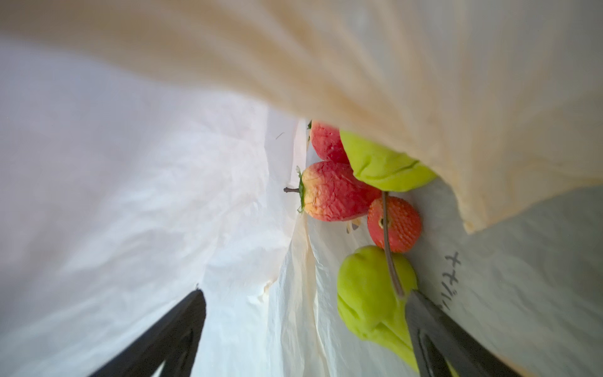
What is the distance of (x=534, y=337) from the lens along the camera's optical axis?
9.9 cm

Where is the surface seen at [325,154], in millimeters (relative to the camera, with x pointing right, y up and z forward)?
(21, 26, 211)

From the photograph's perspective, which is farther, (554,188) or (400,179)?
(400,179)

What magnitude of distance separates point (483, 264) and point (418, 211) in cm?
4.4

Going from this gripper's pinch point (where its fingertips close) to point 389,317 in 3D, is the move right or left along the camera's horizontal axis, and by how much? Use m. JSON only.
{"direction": "right", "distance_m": 0.055}

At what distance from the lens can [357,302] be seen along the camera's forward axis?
0.463ft

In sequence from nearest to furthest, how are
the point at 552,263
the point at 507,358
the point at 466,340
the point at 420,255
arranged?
1. the point at 466,340
2. the point at 552,263
3. the point at 507,358
4. the point at 420,255

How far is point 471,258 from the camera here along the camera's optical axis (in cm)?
11.9

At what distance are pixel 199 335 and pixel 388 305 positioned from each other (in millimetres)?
109

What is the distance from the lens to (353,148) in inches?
5.15

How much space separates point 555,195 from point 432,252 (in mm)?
70

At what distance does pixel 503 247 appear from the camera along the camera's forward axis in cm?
10.4

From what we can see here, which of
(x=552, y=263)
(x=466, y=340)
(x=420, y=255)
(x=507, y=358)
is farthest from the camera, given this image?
(x=420, y=255)

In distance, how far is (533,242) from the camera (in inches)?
3.68

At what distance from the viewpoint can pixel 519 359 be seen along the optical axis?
0.105m

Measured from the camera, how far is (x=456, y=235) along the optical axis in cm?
12.4

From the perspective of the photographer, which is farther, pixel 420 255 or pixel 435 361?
pixel 420 255

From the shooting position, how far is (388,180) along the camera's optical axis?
0.124 meters

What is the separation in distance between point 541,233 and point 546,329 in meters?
0.042

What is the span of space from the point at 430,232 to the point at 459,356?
8.7 cm

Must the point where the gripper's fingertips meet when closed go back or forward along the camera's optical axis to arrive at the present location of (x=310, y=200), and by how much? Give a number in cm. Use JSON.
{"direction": "forward", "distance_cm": 7.8}

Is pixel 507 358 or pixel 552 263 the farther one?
pixel 507 358

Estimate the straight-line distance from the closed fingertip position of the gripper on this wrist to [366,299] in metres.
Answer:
0.065

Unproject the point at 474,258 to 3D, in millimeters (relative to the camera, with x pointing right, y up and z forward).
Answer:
(95, -40, 118)

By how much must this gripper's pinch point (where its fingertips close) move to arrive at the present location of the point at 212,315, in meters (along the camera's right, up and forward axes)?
(-0.149, -0.153, 0.250)

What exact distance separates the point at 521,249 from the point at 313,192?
0.389ft

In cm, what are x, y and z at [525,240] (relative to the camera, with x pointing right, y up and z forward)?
(10.0, -2.5, 9.6)
